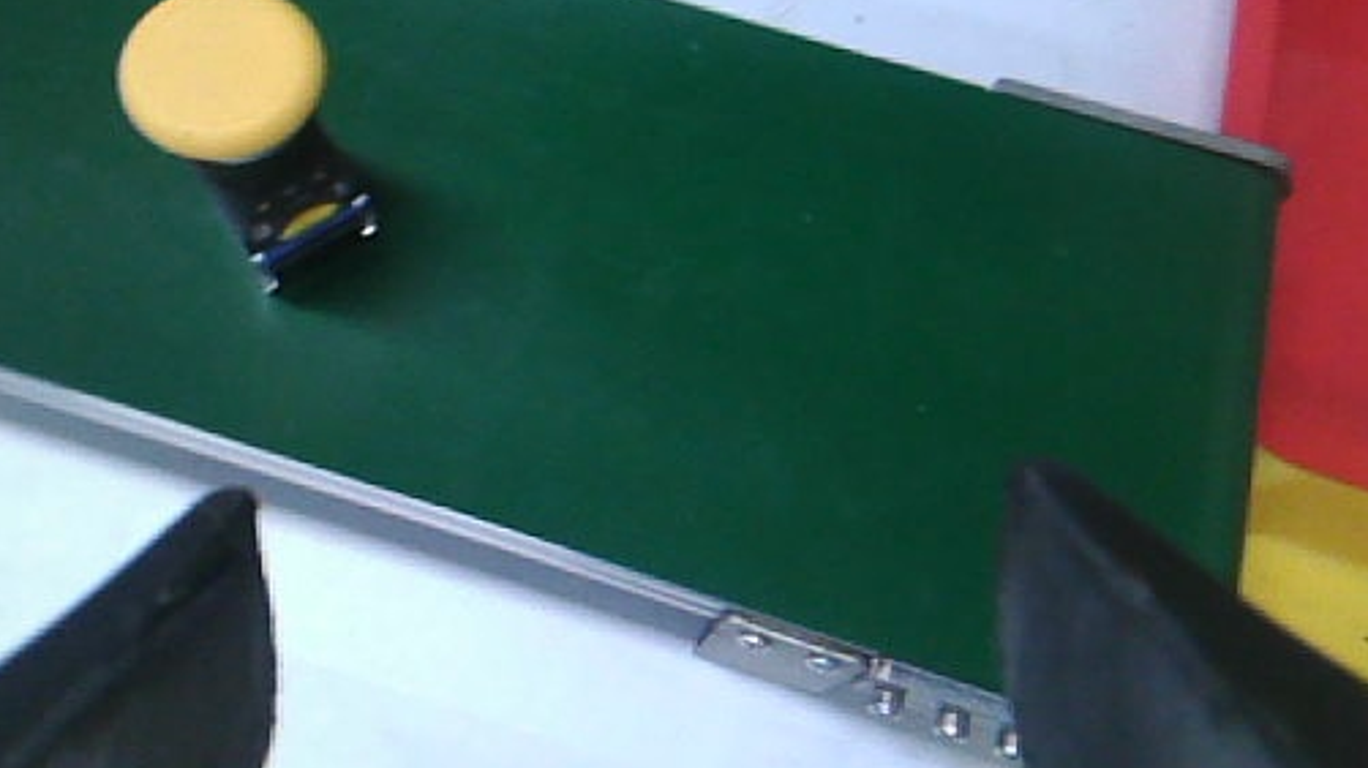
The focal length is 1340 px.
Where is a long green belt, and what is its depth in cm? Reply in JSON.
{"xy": [720, 306], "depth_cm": 32.0}
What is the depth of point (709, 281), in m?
0.322
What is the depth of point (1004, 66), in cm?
43.1
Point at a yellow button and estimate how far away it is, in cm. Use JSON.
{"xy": [224, 61], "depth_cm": 26.7}
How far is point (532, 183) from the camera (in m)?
0.329
